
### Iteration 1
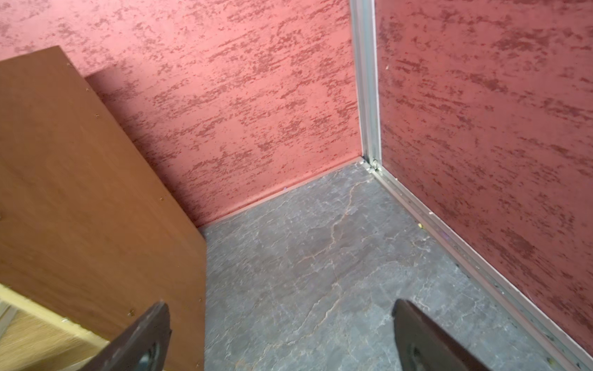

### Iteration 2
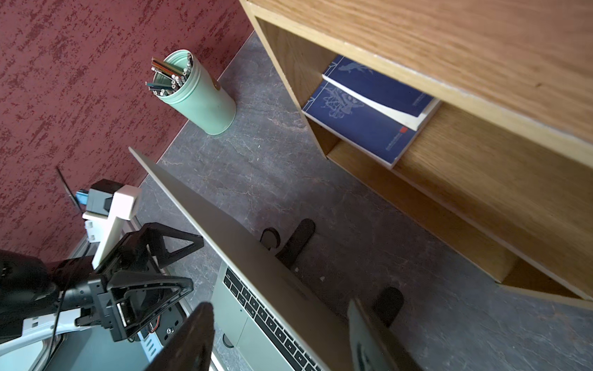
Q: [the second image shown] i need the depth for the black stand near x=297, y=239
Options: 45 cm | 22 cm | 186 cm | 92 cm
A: 45 cm
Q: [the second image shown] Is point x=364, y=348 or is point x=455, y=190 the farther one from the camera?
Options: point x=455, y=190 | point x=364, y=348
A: point x=455, y=190
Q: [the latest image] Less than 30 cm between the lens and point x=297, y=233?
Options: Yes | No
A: No
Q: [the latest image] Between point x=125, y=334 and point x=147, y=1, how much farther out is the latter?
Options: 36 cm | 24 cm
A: 24 cm
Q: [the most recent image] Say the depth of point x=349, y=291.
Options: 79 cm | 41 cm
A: 41 cm
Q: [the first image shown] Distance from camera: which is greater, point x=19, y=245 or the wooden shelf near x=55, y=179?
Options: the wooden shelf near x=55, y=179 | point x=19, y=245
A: the wooden shelf near x=55, y=179
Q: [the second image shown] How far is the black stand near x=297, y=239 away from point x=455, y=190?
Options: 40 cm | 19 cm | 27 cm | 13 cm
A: 27 cm
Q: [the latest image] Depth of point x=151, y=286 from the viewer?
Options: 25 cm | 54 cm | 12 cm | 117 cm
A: 25 cm
